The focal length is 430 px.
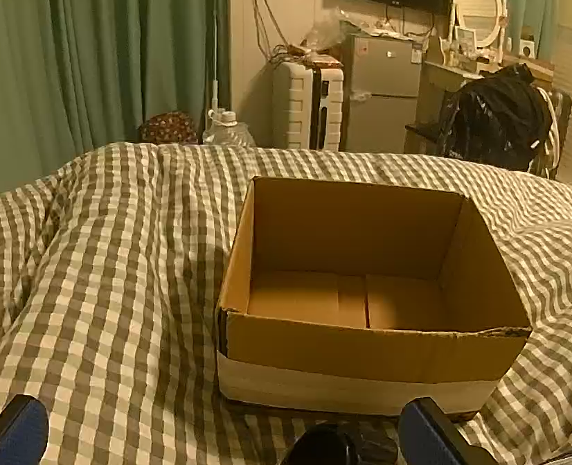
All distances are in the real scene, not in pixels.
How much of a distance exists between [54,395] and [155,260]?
20.2 centimetres

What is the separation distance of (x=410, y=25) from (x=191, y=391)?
2516mm

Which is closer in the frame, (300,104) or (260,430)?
(260,430)

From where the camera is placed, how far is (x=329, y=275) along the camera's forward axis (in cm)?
44.9

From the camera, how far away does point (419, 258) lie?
438 mm

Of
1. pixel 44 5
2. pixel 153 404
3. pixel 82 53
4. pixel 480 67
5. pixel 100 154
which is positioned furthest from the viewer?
pixel 480 67

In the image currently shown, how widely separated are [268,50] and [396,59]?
0.684 m

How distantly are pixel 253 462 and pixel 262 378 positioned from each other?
2.43 inches

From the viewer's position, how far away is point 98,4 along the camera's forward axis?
6.069ft

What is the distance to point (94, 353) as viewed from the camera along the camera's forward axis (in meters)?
0.242

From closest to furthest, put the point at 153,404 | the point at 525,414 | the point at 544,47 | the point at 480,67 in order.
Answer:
the point at 153,404
the point at 525,414
the point at 480,67
the point at 544,47

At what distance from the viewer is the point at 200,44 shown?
2161 millimetres

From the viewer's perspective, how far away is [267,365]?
270 millimetres

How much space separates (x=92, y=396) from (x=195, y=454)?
3.17 inches

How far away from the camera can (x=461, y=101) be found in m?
1.473

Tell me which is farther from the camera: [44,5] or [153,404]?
[44,5]

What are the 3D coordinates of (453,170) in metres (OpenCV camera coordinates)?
(0.275, -0.105, 0.658)

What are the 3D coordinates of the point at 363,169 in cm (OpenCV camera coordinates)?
(11.8, -9.6, 63.9)

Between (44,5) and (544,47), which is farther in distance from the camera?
(544,47)

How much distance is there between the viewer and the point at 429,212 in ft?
1.345

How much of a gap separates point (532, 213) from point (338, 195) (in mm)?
441

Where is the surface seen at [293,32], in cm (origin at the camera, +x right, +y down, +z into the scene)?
(7.0, -108.8, 215.4)

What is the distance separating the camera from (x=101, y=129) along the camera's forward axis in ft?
7.189
